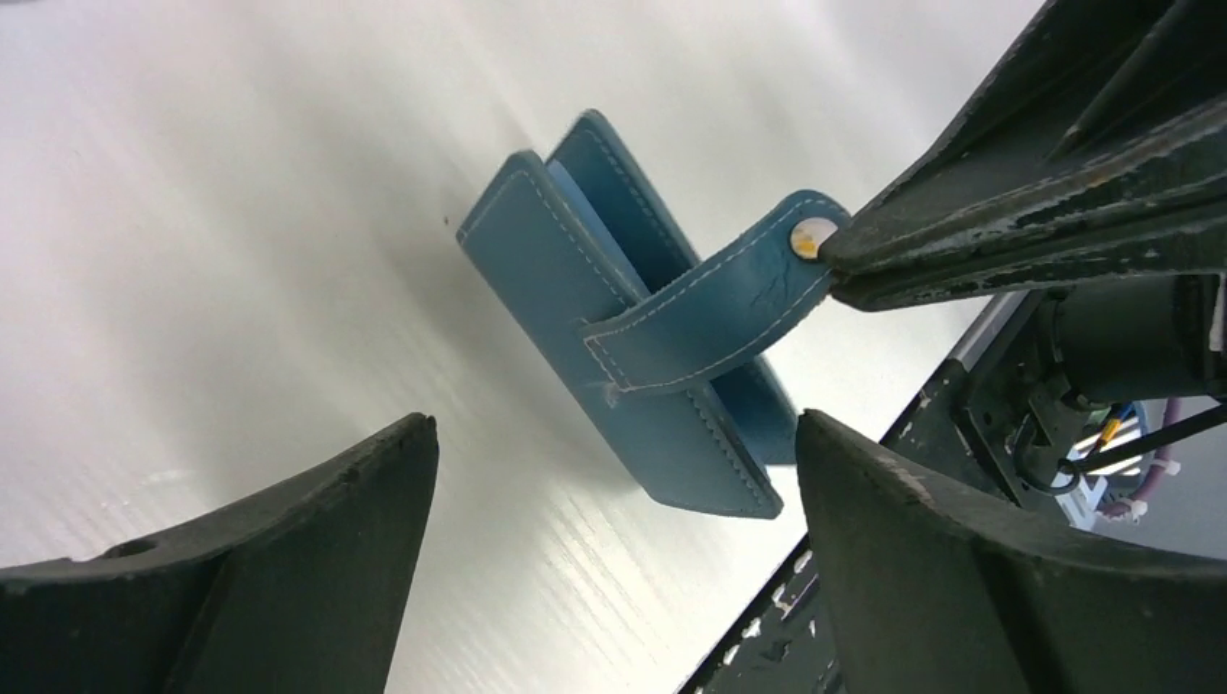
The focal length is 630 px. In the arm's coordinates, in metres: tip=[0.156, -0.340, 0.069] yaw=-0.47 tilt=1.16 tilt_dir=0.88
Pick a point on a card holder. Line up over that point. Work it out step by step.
Card holder: pixel (653, 324)
Going straight down, the gripper lands at: (533, 444)
Error right in the image: about -0.005 m, ignoring height (the point only appears right of the landing spot because of the viewpoint)
Error up in the image: about 0.017 m
Image right, in the arm's axes = (cos(yaw), sin(yaw)) = (cos(-0.47), sin(-0.47)) = (0.892, -0.453)
Image up, in the arm's axes = (-sin(yaw), cos(yaw)) = (0.453, 0.892)
Move = error right * image right + error up * image up = -0.005 * (0.892, -0.453) + 0.017 * (0.453, 0.892) = (0.003, 0.017) m
New position = tip + move = (0.156, -0.340) + (0.003, 0.017) = (0.159, -0.323) m
Length of the move = sqrt(0.003^2 + 0.017^2) = 0.017 m
Lined up already (within 0.02 m)? 0.017 < 0.02, so yes
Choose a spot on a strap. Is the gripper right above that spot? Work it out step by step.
Strap: pixel (729, 307)
Going straight down, the gripper lands at: (533, 444)
Error right in the image: about 0.002 m
Error up in the image: about 0.018 m
Image right, in the arm's axes = (cos(yaw), sin(yaw)) = (cos(-0.47), sin(-0.47)) = (0.892, -0.453)
Image up, in the arm's axes = (-sin(yaw), cos(yaw)) = (0.453, 0.892)
Move = error right * image right + error up * image up = 0.002 * (0.892, -0.453) + 0.018 * (0.453, 0.892) = (0.010, 0.015) m
New position = tip + move = (0.156, -0.340) + (0.010, 0.015) = (0.166, -0.325) m
Length of the move = sqrt(0.010^2 + 0.015^2) = 0.018 m
Lined up (within 0.02 m)? 0.018 < 0.02, so yes
